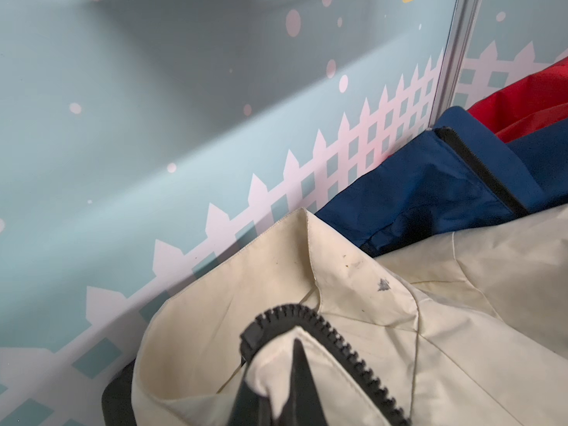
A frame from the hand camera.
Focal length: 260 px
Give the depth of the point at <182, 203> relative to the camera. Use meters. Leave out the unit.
0.244

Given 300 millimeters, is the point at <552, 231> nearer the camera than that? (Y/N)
Y.

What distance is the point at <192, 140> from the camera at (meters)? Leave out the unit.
0.228

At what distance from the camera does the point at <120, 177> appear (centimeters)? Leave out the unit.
19.6

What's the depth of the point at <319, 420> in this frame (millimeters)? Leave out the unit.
63

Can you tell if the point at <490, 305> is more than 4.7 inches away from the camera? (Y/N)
Y.

